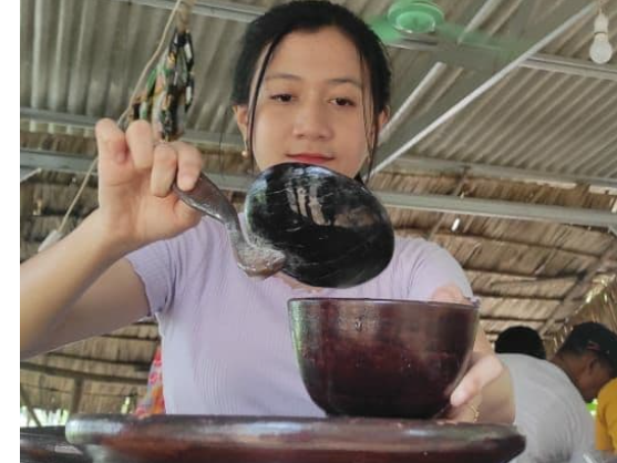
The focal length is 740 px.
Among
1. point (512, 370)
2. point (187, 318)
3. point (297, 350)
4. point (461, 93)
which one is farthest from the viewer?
point (461, 93)

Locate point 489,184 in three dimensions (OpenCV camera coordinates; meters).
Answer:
(1.05, -0.27, 4.28)

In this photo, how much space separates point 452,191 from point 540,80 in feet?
4.14

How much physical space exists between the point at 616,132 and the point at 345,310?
130 inches

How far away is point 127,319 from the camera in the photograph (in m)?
1.05

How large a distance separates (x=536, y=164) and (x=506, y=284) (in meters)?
1.74

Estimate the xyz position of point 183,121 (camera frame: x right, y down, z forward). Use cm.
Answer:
(-18, -16, 106)

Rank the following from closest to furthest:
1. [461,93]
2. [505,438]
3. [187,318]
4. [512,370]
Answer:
[505,438] < [187,318] < [512,370] < [461,93]

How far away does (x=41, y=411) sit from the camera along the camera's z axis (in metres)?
5.94

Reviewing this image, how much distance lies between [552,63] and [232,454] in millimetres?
2706

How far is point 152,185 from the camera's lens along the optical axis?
686 millimetres

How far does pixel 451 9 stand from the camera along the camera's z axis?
2583 millimetres

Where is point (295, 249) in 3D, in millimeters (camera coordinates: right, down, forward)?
(-13, 18, 746)

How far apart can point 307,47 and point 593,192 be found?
3.74 m

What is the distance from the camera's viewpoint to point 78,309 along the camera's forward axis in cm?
93

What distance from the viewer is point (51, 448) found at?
0.58m

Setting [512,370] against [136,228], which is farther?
[512,370]

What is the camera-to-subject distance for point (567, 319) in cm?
596

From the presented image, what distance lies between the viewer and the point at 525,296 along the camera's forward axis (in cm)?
562

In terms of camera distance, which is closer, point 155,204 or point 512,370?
point 155,204

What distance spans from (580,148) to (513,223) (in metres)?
1.22

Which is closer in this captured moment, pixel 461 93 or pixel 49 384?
pixel 461 93

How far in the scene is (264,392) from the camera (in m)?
0.99
